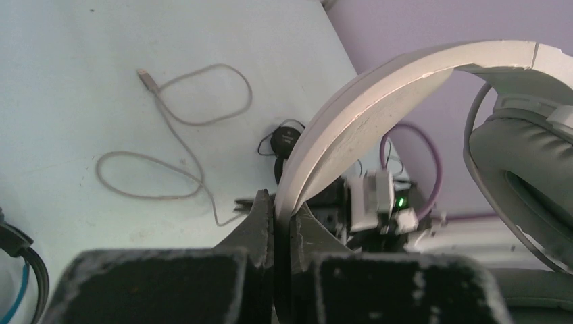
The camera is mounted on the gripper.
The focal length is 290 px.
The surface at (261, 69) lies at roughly 706 mm from the camera.
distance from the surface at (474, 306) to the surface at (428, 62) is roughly 90 mm
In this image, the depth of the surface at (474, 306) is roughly 31 mm.
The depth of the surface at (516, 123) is 131 mm.
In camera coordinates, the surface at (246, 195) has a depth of 565 mm.
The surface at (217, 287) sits 32 mm from the camera.
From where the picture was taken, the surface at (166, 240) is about 464 mm away.
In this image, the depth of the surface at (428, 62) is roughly 100 mm.
